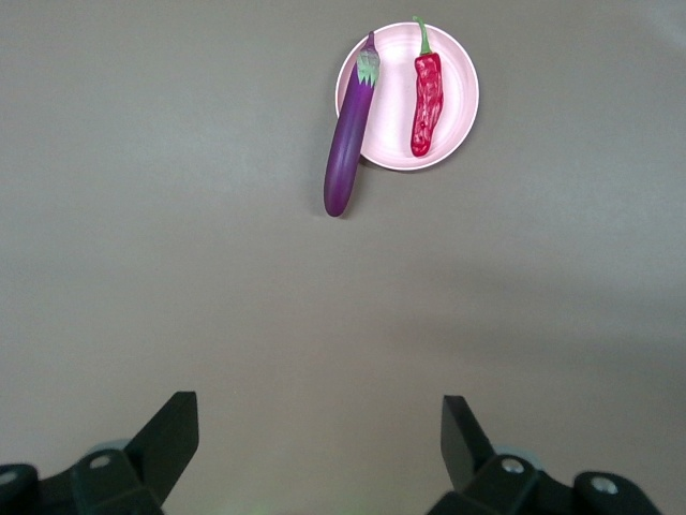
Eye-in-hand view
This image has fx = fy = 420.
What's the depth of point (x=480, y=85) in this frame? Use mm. 592 mm.
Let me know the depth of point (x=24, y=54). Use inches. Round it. 24 in.
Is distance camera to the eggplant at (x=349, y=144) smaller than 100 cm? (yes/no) Yes.
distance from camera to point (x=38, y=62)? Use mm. 617 mm.
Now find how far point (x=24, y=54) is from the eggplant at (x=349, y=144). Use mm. 514 mm.
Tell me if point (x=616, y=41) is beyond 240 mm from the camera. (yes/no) Yes.
